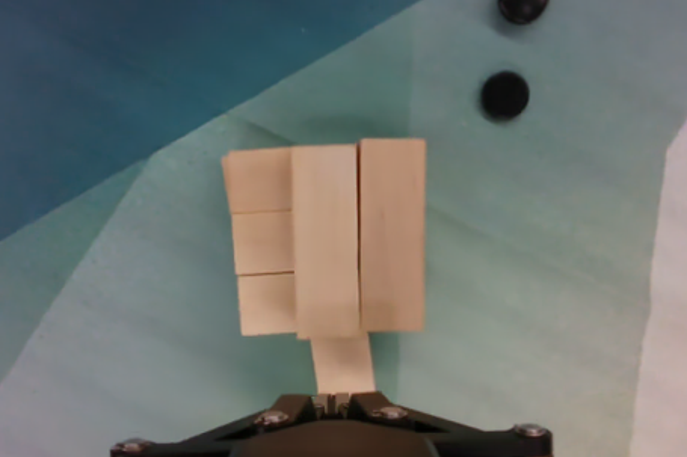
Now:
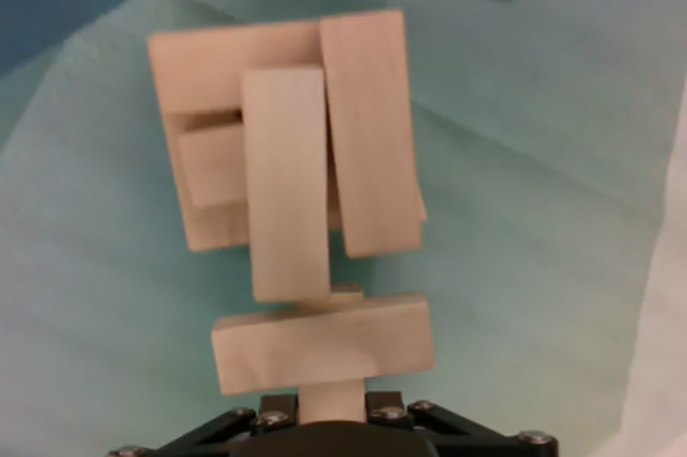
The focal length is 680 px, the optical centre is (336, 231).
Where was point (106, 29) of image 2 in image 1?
[184, 147]
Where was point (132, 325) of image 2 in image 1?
[187, 394]
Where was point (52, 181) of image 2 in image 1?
[130, 269]
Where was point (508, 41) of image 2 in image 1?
[509, 159]
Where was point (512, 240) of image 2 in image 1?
[518, 326]
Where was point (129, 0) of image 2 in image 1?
[203, 125]
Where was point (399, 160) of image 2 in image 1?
[420, 252]
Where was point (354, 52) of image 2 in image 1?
[384, 167]
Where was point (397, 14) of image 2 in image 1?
[421, 141]
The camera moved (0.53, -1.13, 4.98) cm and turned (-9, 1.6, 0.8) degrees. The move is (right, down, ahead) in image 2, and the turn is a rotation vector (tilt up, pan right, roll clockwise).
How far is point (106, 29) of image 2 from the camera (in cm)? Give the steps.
Match in image 1: (184, 147)
Lens distortion: small
Without the rotation = (184, 147) rotated by (9, -1.6, -0.8) degrees = (157, 37)
Disparity in x = 157 - 106 = 51 px
Pixels from centre = 157 - 336 = -179 px
Depth = (focal length · move right - pixels from centre · move ahead) / disparity = (680 · 0.53 - (-179) · 4.98) / 51 = (360.4 - (-891.42)) / 51 = 1251.82 / 51 = 24.5 cm
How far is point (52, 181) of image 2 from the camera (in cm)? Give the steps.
Match in image 1: (130, 269)
Lens distortion: small
Without the rotation = (130, 269) rotated by (9, -1.6, -0.8) degrees = (108, 165)
Disparity in x = 108 - 52 = 56 px
Pixels from centre = 108 - 336 = -228 px
Depth = (focal length · move right - pixels from centre · move ahead) / disparity = (680 · 0.53 - (-228) · 4.98) / 56 = (360.4 - (-1135.44)) / 56 = 1495.84 / 56 = 26.7 cm
